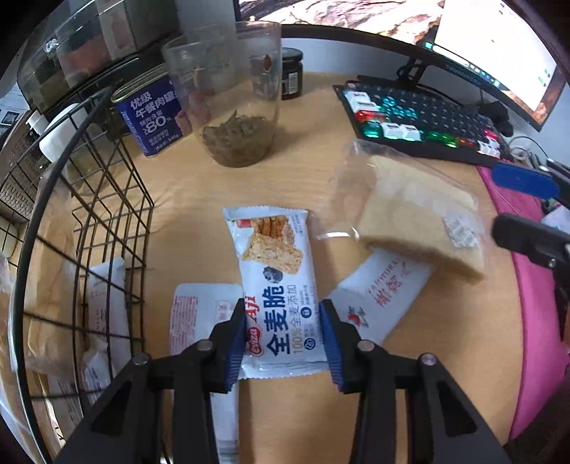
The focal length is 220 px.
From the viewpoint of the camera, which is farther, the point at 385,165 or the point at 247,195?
the point at 247,195

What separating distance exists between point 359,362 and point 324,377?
0.211ft

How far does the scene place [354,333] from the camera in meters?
0.088

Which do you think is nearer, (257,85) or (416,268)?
(257,85)

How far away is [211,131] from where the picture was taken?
149mm

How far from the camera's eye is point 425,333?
0.127 meters

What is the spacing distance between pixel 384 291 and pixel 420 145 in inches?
6.69

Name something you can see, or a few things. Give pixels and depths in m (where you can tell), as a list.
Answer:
- white sachet (385, 296): 0.134 m
- glass jar (232, 107)

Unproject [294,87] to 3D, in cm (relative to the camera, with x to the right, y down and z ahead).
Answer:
(1.5, -20.0, 23.2)

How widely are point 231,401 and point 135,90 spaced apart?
269 millimetres

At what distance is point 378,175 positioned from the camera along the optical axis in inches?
5.89

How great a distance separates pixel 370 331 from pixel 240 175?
165 millimetres

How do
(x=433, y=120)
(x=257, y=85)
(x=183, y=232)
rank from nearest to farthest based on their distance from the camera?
(x=257, y=85) → (x=183, y=232) → (x=433, y=120)

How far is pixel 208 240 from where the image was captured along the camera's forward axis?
6.40 inches

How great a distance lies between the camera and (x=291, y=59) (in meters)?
0.197

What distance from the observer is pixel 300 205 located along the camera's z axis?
0.174m

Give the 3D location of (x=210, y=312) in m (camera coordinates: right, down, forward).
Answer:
(-0.049, 0.047, 0.136)

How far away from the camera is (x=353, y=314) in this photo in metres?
0.131
